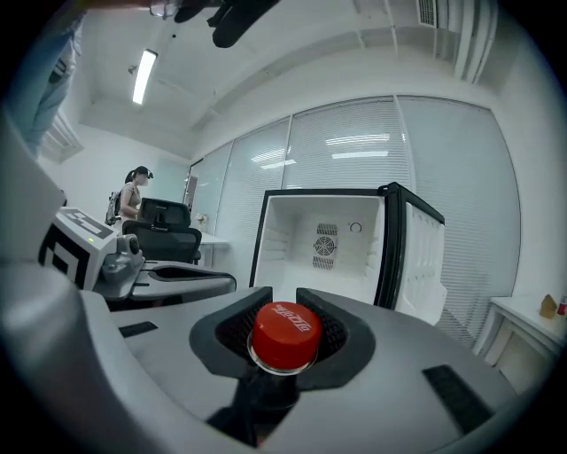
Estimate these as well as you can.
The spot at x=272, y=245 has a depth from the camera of 51.7 cm.
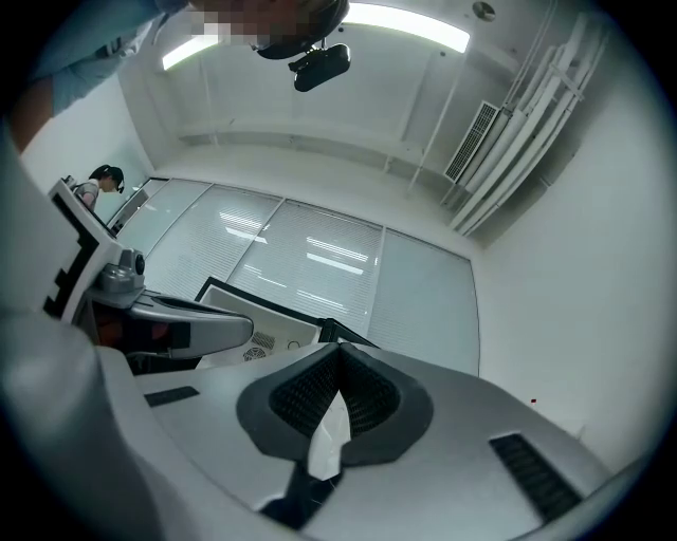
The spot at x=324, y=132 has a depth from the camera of 174.9 cm.
